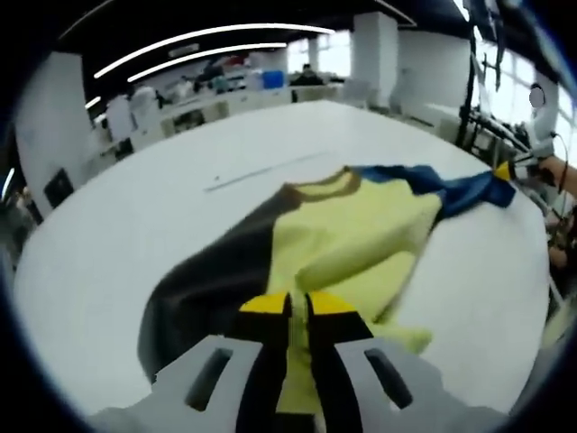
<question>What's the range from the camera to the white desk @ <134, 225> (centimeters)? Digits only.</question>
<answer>24.9</answer>
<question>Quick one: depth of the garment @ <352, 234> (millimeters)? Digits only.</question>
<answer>164</answer>
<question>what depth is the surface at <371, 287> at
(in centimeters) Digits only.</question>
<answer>13.7</answer>
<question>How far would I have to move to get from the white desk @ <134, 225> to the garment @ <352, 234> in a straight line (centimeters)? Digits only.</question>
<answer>34.3</answer>
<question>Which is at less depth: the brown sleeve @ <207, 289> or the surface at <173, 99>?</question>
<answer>brown sleeve @ <207, 289></answer>
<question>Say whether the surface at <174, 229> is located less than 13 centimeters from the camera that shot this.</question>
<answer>no</answer>
